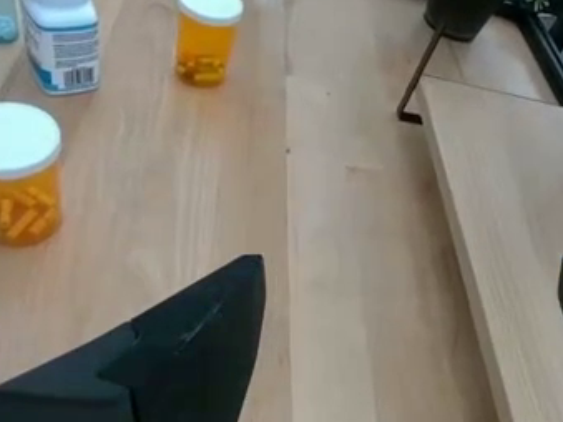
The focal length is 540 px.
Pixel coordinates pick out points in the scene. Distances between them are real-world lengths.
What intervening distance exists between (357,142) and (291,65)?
0.324ft

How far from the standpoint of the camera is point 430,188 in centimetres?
41.1

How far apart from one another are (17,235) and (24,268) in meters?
0.018

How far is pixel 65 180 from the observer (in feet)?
1.129

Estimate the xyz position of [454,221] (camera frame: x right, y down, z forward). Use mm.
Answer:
(113, 7, 338)

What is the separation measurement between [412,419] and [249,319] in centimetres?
23.2

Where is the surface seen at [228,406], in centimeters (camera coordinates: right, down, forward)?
(-0.8, 3.1, 8.9)

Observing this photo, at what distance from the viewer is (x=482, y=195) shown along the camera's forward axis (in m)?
0.351

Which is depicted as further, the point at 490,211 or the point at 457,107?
the point at 457,107

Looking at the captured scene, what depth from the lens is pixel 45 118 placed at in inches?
11.17

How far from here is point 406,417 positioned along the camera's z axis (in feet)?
0.964

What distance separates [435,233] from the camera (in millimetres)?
382

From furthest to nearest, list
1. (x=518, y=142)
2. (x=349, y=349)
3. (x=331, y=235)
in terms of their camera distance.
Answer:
1. (x=518, y=142)
2. (x=331, y=235)
3. (x=349, y=349)

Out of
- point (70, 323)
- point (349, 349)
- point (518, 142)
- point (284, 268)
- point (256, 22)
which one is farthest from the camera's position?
point (256, 22)

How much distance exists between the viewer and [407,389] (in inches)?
11.98

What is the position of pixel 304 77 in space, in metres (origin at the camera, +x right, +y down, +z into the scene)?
(0.021, -0.116, 0.462)

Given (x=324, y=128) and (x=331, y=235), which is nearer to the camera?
(x=331, y=235)

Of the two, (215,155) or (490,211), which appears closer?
(490,211)

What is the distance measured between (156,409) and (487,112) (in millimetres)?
405

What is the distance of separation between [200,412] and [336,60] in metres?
0.447

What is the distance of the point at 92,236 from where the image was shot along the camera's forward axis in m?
0.324

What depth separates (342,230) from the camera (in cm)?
36.6

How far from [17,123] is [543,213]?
0.322 m
